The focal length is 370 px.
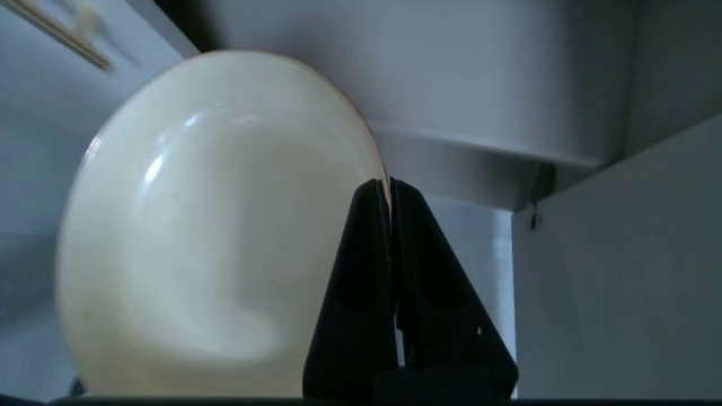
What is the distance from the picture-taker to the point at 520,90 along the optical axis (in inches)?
15.48

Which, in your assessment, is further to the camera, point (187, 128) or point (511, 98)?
point (511, 98)

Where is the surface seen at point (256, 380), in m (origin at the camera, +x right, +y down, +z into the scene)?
(-0.043, 0.074, 0.152)

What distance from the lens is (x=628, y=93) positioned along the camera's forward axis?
0.35 metres

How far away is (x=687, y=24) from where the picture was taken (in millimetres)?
285

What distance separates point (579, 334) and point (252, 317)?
39.8 centimetres

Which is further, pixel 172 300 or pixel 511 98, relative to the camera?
pixel 511 98

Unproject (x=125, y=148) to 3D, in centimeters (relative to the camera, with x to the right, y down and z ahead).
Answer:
(-10.5, -2.4, 16.5)

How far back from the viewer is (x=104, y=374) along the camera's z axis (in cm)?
14.0

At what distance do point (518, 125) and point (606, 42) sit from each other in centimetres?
13.4

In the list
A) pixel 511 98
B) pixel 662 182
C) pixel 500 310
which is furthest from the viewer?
pixel 500 310

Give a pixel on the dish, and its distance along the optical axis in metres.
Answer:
(214, 214), 0.170 metres

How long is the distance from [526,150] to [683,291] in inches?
6.96

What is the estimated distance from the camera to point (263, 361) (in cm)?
15.5

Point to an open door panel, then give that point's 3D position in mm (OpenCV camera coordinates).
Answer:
[632, 271], at (234, 60, 316)

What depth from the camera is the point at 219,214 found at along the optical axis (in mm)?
170

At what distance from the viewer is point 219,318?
0.16 metres

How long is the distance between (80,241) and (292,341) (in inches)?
3.90

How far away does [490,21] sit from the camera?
0.42 meters
